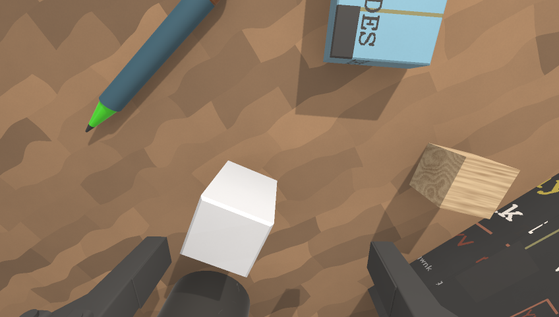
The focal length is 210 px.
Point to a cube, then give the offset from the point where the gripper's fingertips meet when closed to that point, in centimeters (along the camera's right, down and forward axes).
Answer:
(462, 180), offset (10.3, -3.6, 0.6)

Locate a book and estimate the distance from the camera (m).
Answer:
[499,261], 0.138 m

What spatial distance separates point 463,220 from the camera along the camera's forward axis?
0.156m

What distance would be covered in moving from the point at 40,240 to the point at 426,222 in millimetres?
296

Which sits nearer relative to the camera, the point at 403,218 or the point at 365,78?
the point at 365,78

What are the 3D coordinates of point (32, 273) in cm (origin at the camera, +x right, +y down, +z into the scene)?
(-20.6, 9.6, 17.9)

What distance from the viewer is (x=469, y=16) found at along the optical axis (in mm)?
117

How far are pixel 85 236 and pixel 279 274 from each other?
0.154 meters

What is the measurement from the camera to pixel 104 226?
164 mm

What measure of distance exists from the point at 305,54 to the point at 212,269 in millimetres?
173

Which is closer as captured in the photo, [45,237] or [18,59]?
[18,59]

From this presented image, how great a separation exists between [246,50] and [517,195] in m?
0.207

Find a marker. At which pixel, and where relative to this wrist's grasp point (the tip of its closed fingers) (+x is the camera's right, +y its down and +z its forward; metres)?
(151, 57), offset (-0.063, -0.102, 0.007)

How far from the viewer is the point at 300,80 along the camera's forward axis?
5.08 inches

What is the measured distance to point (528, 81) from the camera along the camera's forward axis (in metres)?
0.127

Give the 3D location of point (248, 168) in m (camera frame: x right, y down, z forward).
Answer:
(-0.021, 0.007, 0.147)

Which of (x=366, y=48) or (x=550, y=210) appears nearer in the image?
(x=366, y=48)

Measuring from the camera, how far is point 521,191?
0.148m

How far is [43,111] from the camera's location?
0.138m

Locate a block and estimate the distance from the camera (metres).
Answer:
(232, 219), 0.099 metres

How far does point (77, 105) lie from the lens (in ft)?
0.447
